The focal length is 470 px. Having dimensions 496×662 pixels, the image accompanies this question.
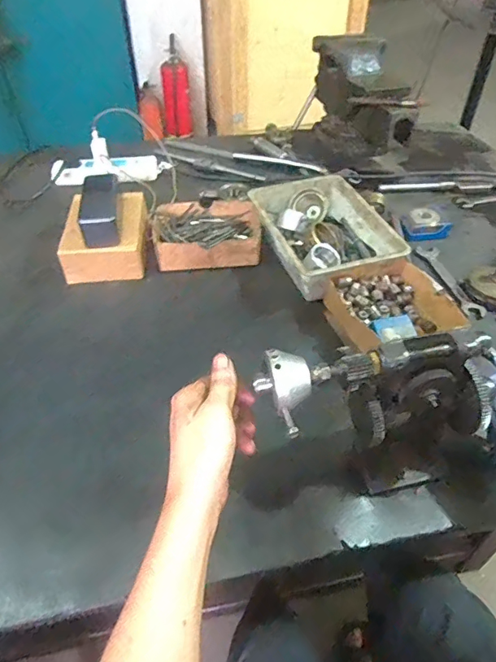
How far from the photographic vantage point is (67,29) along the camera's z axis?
6.702ft

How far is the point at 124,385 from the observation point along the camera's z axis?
601 mm

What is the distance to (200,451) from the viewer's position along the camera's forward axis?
0.331 metres

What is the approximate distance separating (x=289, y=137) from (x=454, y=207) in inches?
16.01

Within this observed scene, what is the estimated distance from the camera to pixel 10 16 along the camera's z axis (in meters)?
1.946

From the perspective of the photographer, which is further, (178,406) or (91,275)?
(91,275)

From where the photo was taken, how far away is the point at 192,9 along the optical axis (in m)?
2.073

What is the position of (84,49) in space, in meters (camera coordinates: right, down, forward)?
(-0.740, -1.273, 2.106)

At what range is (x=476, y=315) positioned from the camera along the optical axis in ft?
2.246

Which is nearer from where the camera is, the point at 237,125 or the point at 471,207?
the point at 471,207

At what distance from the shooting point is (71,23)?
2.041 metres

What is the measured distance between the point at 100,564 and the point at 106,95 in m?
2.305

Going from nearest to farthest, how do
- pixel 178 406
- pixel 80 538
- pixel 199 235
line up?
pixel 178 406, pixel 80 538, pixel 199 235

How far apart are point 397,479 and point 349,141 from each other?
2.683ft

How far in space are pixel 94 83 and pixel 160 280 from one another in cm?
190.8

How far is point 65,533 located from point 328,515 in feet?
0.859

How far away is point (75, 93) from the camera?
220.1cm

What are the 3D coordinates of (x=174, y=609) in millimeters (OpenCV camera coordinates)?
(-45, 171, 286)

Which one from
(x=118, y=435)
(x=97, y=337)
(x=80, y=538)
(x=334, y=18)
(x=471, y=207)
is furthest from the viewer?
(x=334, y=18)

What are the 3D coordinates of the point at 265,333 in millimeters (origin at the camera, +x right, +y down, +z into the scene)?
(25, 3, 656)

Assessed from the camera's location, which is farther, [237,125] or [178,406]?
[237,125]

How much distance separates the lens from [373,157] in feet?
3.484

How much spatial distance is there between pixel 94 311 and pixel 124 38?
196.5cm
